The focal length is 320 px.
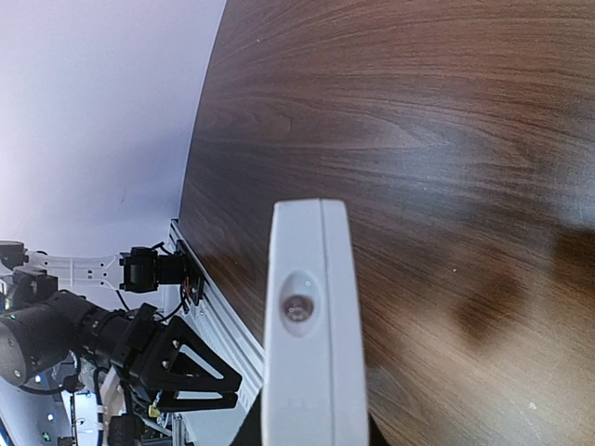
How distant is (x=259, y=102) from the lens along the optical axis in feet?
1.383

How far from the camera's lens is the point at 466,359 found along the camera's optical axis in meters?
0.171

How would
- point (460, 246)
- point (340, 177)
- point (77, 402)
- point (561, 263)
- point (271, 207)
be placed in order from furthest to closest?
point (77, 402), point (271, 207), point (340, 177), point (460, 246), point (561, 263)

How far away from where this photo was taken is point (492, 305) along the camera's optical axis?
0.533 feet

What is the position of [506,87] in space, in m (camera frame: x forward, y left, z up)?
(0.157, -0.128, 0.084)

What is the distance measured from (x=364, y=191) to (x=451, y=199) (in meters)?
0.080

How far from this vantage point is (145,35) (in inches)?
23.88

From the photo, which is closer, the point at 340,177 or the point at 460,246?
the point at 460,246

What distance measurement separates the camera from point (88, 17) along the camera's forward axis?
1.686ft

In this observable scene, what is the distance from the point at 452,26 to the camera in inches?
7.30

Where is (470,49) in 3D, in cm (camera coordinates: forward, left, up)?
(17.5, -11.7, 11.9)

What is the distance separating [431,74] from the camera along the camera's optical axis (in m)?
0.203

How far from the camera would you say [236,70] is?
1.664 feet

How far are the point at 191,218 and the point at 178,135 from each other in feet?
0.763

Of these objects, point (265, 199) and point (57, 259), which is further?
point (57, 259)

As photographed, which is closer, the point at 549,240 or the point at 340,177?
the point at 549,240

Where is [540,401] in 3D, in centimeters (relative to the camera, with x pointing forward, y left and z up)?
(12.5, -13.9, -10.5)

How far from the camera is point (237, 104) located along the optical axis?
0.484m

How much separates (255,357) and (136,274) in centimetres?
30.0

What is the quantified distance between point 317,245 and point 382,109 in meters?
0.203

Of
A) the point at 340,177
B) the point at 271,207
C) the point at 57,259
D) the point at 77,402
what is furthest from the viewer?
the point at 77,402

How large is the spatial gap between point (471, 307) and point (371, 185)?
0.124 m

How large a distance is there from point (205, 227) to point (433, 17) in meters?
0.493
